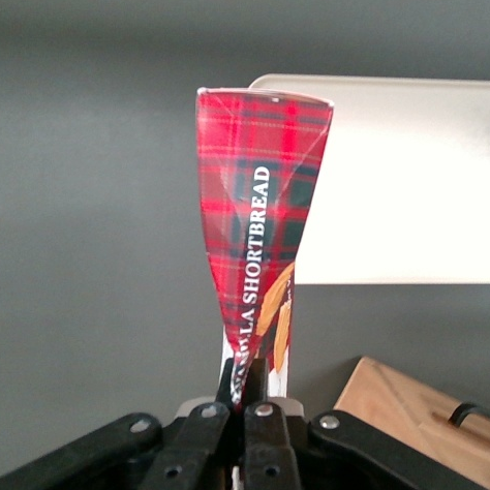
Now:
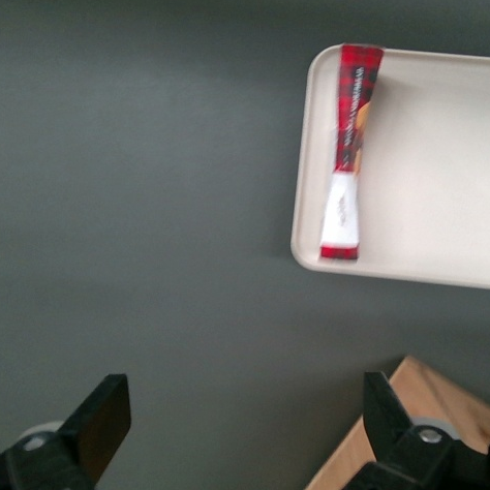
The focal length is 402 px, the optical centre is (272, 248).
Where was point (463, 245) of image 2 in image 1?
[400, 247]
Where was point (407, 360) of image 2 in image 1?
[364, 359]
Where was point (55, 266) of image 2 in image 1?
[5, 308]
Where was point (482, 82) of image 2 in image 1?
[399, 100]
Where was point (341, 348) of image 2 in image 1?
[301, 356]
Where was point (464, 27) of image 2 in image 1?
[379, 53]
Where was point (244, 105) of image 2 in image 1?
[185, 135]
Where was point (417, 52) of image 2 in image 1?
[340, 77]
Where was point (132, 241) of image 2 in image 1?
[85, 275]
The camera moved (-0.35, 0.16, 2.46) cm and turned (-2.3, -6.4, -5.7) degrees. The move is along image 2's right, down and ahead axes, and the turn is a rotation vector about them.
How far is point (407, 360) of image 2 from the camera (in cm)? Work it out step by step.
In image 1: (364, 359)
Lens distortion: small
With the camera's turn undone = (364, 359) rotated by (2.3, 6.4, 5.7) degrees = (400, 356)
Disparity in x = 400 - 407 = -7 px, too small to triangulate
Estimated depth ≈ 52.9 cm
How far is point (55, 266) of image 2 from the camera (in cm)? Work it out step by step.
In image 1: (5, 308)
Lens distortion: small
With the camera's turn undone = (5, 308) rotated by (2.3, 6.4, 5.7) degrees = (63, 265)
Disparity in x = 63 - 55 = 8 px, too small to triangulate
Estimated depth ≈ 54.7 cm
